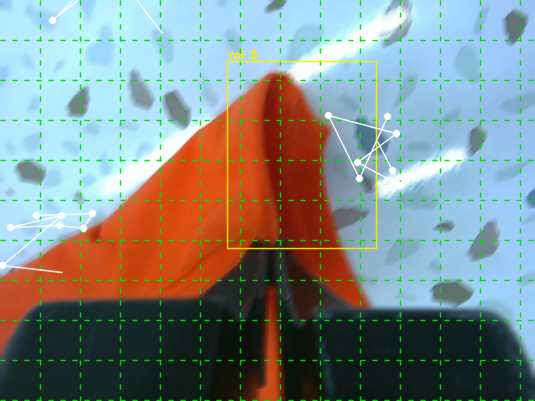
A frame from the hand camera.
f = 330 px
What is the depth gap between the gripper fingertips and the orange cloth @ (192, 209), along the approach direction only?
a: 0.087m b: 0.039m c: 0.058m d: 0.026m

b

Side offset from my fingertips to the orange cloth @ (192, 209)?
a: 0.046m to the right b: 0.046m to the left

b

